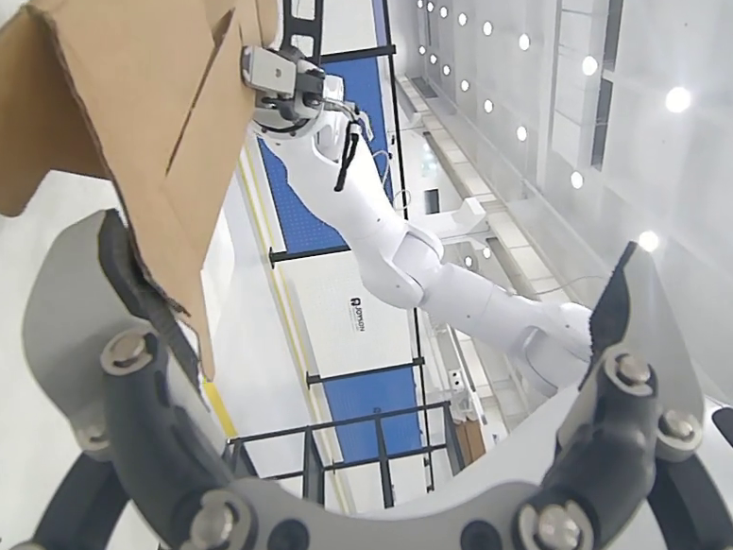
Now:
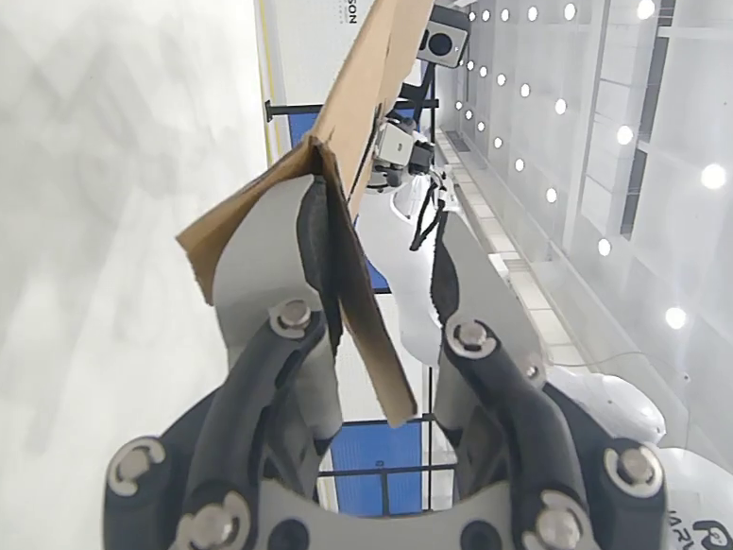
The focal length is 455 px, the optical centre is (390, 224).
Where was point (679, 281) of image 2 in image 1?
[650, 205]
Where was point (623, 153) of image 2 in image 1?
[589, 84]
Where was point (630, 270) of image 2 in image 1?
[603, 200]
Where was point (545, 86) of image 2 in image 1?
[507, 22]
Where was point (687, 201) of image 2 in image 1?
[653, 127]
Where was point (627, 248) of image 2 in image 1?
[599, 178]
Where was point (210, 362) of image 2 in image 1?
hidden
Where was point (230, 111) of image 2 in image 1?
hidden
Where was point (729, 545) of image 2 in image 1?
hidden
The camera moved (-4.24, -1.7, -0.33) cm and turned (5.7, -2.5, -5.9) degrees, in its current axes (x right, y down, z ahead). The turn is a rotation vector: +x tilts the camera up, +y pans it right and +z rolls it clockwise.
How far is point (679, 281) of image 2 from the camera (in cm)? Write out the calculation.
Same point in image 1: (650, 205)
Lens distortion: small
Without the rotation = (650, 205) rotated by (-5.7, 2.5, 5.9) degrees = (676, 279)
Disparity in x = 676 - 679 = -3 px, too small to triangulate
Depth ≈ 415.2 cm
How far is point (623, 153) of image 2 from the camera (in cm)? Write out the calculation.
Same point in image 1: (589, 84)
Lens distortion: small
Without the rotation = (589, 84) rotated by (-5.7, 2.5, 5.9) degrees = (619, 152)
Disparity in x = 619 - 623 = -4 px, too small to triangulate
Depth ≈ 484.4 cm
